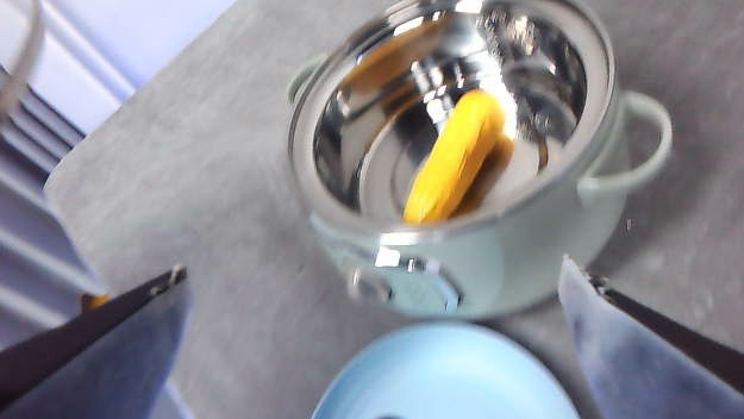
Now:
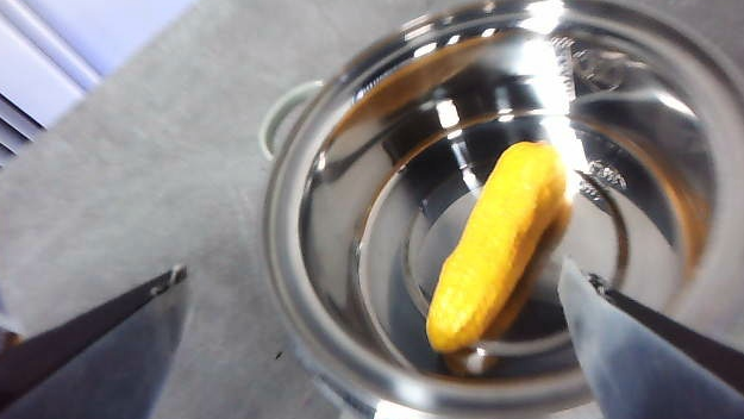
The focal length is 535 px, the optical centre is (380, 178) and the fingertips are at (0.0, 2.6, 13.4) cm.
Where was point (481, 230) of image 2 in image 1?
[441, 150]
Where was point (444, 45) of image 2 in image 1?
[415, 25]
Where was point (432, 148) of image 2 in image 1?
[413, 106]
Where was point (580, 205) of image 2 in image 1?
[518, 145]
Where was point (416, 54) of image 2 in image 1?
[396, 31]
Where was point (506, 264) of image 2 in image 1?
[457, 173]
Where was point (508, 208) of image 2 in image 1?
[459, 135]
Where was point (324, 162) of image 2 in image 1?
[334, 109]
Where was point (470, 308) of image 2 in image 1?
[433, 201]
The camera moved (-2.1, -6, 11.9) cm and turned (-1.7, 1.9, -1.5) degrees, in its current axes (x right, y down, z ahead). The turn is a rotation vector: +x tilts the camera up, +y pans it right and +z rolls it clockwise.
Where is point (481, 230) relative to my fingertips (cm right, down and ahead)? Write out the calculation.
Match in image 1: (441, 150)
Lens distortion: small
Without the rotation = (441, 150) rotated by (1.7, -1.9, 1.5) degrees = (424, 136)
Shift in y = 136 - 230 = -94 px
Pixels from centre = 136 - 178 = -42 px
Depth = (focal length * move down - pixels from centre * move ahead) / shift = (535 * (-6) - (-42) * 11.9) / (-94) = (-3210 - (-499.8)) / (-94) = -2710.2 / (-94) = 28.8 cm
Right of the camera = (x - centre x) * depth / focal length = (481 - 380) * 28.8 / 535 = 5.4 cm
Down from the camera = (y - centre y) * depth / focal length = (230 - 178) * 28.8 / 535 = 2.8 cm
From the fingertips = (right, down, depth) - fingertips = (5.4, 2.8, 28.8) - (0.0, 2.6, 13.4) = (5.4, 0.2, 15.4) cm
Between the fingers? no
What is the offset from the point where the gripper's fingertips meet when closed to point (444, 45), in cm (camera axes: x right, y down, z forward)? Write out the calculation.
Match in image 1: (415, 25)
Lens distortion: small
Without the rotation = (415, 25) rotated by (1.7, -1.9, 1.5) degrees = (402, 9)
Shift in x = 402 - 444 = -42 px
Pixels from centre = 402 - 380 = 22 px
Depth = (focal length * move right - pixels from centre * move ahead) / shift = (535 * (-2.1) - 22 * 11.9) / (-42) = (-1123.5 - 261.8) / (-42) = -1385.3 / (-42) = 33.0 cm
Right of the camera = (x - centre x) * depth / focal length = (444 - 380) * 33.0 / 535 = 3.9 cm
Down from the camera = (y - centre y) * depth / focal length = (45 - 178) * 33.0 / 535 = -8.2 cm
From the fingertips = (right, down, depth) - fingertips = (3.9, -8.2, 33.0) - (0.0, 2.6, 13.4) = (3.9, -10.8, 19.6) cm
Between the fingers? no
